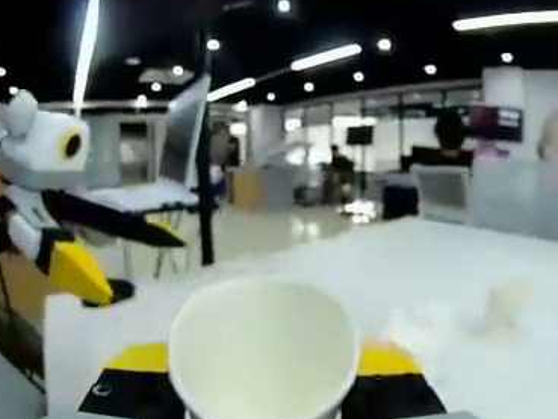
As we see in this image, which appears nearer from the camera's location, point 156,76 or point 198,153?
point 198,153

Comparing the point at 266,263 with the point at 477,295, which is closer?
the point at 477,295

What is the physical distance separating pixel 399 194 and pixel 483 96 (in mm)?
2363

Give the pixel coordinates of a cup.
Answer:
(263, 400)

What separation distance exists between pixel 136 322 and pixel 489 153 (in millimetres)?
3065

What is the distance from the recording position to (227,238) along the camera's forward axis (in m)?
4.03

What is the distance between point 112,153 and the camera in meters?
5.74

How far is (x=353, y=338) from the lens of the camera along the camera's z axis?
8.8 centimetres

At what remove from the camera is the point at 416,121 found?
5563mm

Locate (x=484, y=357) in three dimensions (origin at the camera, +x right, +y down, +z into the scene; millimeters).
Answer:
(259, 184, 307)

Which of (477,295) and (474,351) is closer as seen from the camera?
(474,351)

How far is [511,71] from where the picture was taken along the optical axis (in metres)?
3.67

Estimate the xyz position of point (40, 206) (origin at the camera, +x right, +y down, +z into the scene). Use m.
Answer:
(-0.190, -0.001, 0.204)

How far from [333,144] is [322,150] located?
0.802 ft

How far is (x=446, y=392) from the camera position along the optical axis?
0.26m

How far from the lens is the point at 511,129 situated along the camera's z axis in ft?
7.56

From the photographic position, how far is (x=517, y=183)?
869mm

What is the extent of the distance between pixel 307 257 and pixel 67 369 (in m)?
0.56
